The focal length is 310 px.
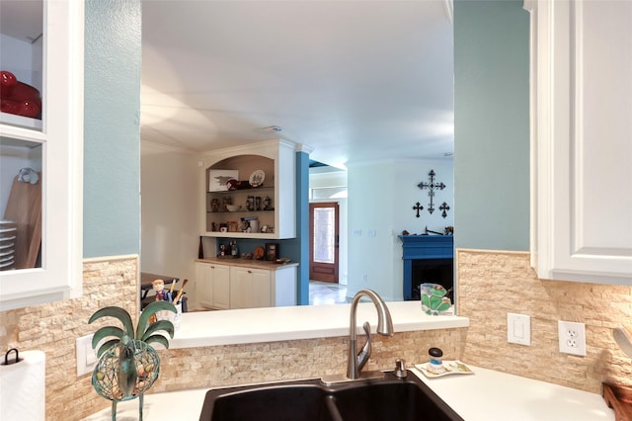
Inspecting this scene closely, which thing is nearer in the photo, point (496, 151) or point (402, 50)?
point (496, 151)

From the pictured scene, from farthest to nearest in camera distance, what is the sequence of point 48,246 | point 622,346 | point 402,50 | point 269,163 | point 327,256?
point 327,256
point 269,163
point 402,50
point 622,346
point 48,246

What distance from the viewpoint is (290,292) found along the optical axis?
4402 millimetres

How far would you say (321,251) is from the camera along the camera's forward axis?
7930 mm

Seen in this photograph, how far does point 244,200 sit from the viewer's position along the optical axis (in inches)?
198

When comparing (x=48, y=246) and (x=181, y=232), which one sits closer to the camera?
(x=48, y=246)

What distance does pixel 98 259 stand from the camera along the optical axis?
3.17 ft

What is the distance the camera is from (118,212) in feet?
3.36

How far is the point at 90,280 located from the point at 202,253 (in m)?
4.29

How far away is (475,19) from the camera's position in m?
1.30

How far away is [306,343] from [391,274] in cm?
436

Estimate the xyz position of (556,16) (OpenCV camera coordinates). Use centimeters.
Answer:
(71, -58, 91)

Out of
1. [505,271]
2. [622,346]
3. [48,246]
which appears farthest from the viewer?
[505,271]

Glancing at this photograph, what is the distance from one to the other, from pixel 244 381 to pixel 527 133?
143cm

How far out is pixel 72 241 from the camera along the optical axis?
71cm

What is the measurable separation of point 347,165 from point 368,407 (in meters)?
5.11

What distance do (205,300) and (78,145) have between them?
4510mm

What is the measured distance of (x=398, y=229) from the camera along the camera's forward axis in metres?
5.36

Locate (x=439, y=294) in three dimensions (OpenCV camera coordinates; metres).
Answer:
(0.55, 0.37, 1.36)

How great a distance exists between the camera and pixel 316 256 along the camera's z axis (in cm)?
797

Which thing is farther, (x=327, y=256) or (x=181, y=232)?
(x=327, y=256)

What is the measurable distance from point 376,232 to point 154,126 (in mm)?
3819

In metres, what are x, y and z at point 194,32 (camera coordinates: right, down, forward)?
(-0.69, -1.02, 1.75)
